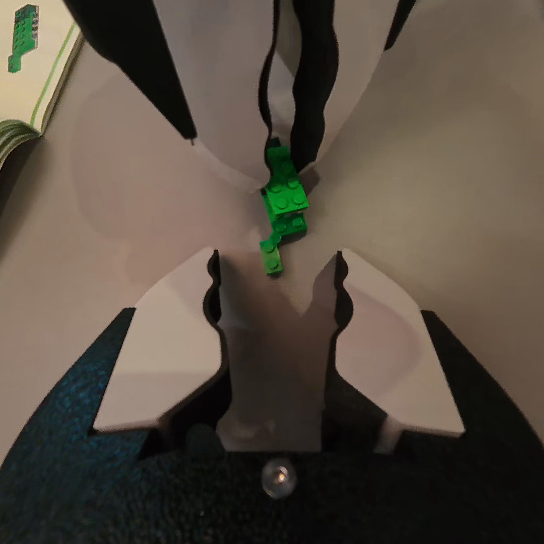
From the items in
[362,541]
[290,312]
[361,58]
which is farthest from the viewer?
[290,312]

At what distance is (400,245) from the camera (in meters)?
0.146

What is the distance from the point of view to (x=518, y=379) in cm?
13.2

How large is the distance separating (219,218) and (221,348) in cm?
9.0

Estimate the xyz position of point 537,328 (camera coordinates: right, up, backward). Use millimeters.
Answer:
(123, -26, -135)

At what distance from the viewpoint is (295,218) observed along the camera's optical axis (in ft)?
0.457

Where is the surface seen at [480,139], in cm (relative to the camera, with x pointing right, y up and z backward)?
(10.9, 6.9, -15.2)

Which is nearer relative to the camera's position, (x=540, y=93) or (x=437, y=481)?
(x=437, y=481)

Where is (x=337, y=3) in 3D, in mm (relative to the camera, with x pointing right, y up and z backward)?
(16, 67, -74)

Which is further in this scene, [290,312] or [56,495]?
[290,312]

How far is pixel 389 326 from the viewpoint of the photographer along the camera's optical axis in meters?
0.085

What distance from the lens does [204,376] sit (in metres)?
0.071

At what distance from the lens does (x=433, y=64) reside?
0.161 meters

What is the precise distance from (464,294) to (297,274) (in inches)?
3.16

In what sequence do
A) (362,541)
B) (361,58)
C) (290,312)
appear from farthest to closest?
(290,312) > (361,58) > (362,541)

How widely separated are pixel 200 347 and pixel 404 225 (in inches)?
4.64

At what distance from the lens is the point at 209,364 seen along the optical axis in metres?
0.074

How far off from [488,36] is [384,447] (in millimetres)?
216

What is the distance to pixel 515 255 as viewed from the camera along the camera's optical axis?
14.1 centimetres

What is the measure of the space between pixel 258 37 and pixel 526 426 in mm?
104

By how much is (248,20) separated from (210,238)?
0.099 meters

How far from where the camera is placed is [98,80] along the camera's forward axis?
172 mm
